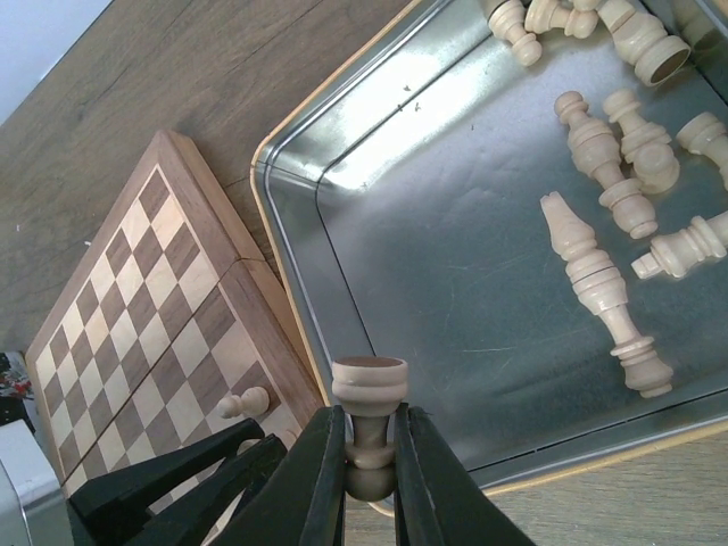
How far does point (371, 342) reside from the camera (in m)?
0.241

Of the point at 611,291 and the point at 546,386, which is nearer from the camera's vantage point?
the point at 611,291

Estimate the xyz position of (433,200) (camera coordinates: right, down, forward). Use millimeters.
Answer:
(37, -37, 228)

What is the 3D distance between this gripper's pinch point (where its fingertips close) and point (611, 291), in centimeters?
12.0

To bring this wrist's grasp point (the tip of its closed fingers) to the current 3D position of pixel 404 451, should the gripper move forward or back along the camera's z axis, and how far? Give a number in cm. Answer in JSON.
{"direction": "back", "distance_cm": 2.3}

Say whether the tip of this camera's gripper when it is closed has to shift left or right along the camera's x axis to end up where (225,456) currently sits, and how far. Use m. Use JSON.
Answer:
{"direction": "left", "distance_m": 0.066}

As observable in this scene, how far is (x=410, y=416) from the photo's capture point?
8.3cm

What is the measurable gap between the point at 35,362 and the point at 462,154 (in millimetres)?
443

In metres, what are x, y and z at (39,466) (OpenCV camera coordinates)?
(-0.092, 0.055, 0.125)

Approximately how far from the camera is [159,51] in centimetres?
39.2

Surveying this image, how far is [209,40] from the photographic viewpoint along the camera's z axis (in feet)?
1.155

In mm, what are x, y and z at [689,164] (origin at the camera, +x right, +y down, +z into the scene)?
(124, -41, 166)

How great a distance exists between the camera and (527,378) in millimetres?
195

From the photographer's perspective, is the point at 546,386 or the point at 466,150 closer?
the point at 546,386

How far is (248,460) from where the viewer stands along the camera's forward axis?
19.6 centimetres

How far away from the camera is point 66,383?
38.5cm

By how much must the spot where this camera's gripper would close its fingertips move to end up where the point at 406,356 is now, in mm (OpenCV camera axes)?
(22, 9, 134)

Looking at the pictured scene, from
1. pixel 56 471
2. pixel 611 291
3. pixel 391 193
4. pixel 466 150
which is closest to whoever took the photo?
pixel 611 291

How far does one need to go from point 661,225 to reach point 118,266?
0.361 m

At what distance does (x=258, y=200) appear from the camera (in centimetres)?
22.1

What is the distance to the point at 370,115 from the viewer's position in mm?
237

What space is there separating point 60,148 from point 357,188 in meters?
0.418

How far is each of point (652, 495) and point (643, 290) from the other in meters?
0.079

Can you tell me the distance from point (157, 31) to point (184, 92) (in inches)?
3.39

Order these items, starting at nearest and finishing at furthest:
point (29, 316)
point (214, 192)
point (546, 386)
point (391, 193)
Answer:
point (546, 386) → point (391, 193) → point (214, 192) → point (29, 316)

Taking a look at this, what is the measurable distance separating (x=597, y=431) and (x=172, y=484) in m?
0.180
